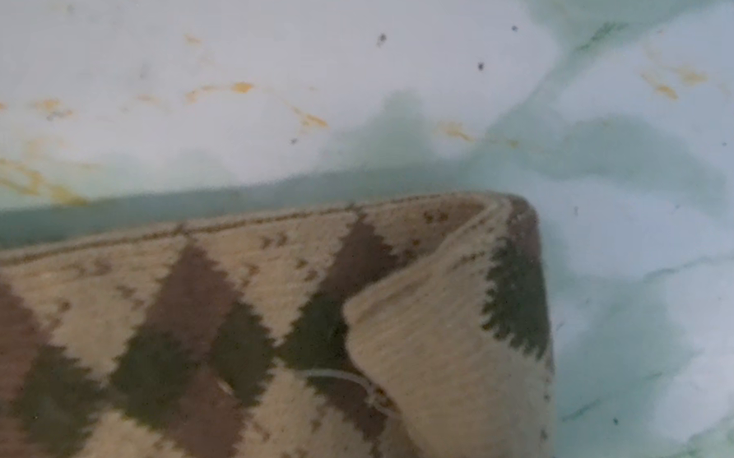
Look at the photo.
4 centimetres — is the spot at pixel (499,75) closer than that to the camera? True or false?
false

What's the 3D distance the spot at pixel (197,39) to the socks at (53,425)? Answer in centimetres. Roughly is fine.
6 centimetres

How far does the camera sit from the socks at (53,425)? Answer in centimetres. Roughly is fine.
10 centimetres

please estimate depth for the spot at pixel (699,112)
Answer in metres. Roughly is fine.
0.10 metres

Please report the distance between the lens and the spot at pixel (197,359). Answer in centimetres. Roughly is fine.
10 centimetres

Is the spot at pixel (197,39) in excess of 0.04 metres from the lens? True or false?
true

